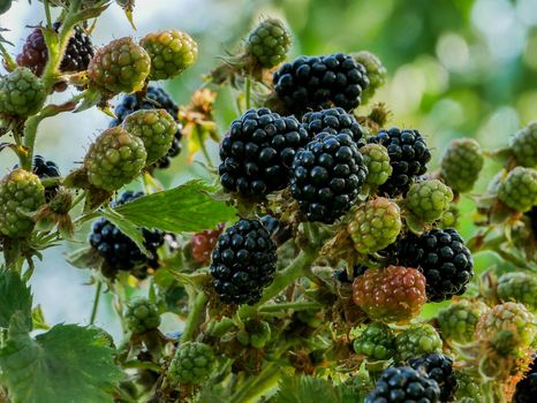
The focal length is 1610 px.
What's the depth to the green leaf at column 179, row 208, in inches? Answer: That's 15.9 inches.
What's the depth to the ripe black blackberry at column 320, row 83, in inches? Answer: That's 16.5 inches.
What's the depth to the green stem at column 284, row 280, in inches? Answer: That's 15.4 inches.
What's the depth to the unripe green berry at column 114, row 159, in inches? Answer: That's 14.5 inches.
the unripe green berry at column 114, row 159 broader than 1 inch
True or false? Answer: False.
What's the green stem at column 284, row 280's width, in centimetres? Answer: I'd estimate 0.4 centimetres.
